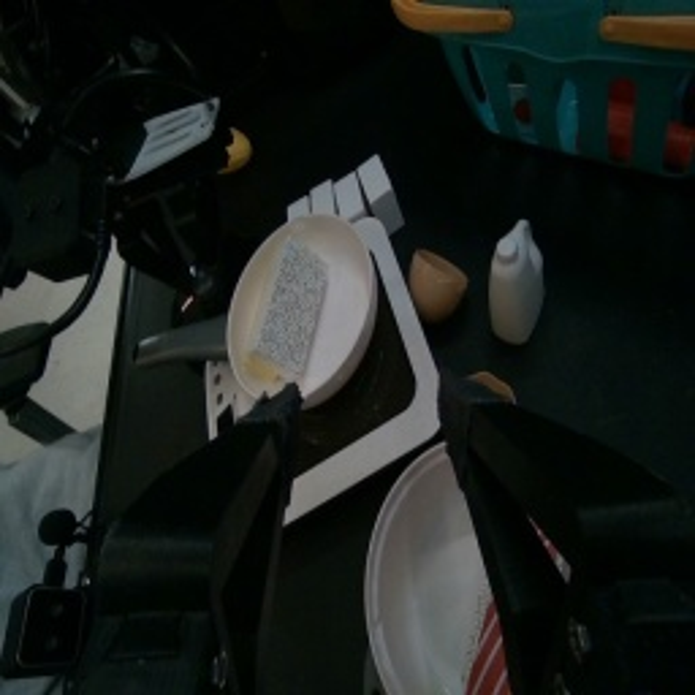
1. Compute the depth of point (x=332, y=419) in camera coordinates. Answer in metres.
The depth is 0.300 m.
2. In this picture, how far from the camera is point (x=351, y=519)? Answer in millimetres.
Somewhere near 295 mm.
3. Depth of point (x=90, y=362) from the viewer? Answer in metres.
Maybe 1.694 m.
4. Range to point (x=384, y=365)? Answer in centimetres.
Approximately 30.0 cm.
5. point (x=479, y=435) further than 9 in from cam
Nope.
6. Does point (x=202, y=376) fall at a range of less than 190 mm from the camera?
Nope.
